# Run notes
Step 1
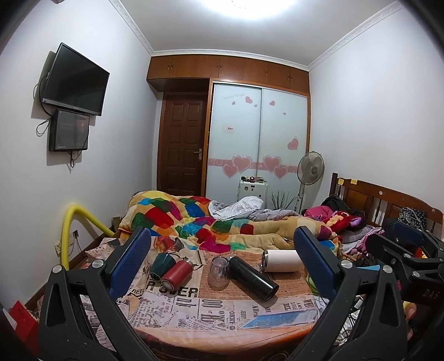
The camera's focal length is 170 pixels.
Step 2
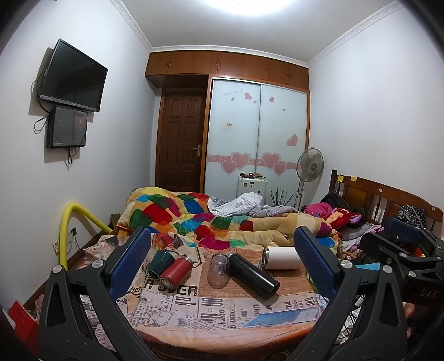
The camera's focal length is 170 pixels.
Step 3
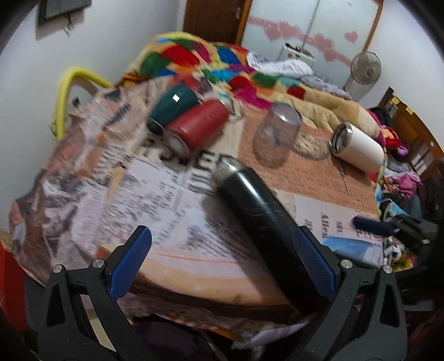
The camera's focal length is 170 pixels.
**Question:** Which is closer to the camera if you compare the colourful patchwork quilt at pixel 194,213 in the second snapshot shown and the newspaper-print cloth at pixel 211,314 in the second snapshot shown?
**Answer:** the newspaper-print cloth

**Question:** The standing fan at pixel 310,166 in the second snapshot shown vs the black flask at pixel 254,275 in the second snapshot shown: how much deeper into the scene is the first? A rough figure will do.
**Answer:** 145 cm

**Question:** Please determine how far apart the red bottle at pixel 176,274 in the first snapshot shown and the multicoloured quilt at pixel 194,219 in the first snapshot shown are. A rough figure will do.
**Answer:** 71 cm

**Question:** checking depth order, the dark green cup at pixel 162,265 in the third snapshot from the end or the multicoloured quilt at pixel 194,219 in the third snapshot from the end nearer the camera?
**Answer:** the dark green cup

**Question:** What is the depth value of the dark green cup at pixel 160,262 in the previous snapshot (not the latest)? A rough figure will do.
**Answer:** 47 cm

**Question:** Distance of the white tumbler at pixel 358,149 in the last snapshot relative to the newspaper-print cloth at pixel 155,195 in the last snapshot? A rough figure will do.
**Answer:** 40 cm

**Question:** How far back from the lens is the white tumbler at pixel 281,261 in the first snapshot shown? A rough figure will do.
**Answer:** 51 cm

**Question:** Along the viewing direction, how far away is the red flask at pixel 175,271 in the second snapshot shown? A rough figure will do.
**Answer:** 45 cm

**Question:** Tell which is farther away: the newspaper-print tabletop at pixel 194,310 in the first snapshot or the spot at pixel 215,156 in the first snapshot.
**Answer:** the spot at pixel 215,156 in the first snapshot

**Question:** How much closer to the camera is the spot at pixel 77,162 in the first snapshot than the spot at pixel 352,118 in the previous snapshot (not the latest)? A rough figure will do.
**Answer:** 29 cm

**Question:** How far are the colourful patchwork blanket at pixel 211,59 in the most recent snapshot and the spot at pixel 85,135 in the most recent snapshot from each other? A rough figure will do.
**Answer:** 70 cm

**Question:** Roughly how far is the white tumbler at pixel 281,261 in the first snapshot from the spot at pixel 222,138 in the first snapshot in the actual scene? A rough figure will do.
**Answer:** 207 cm

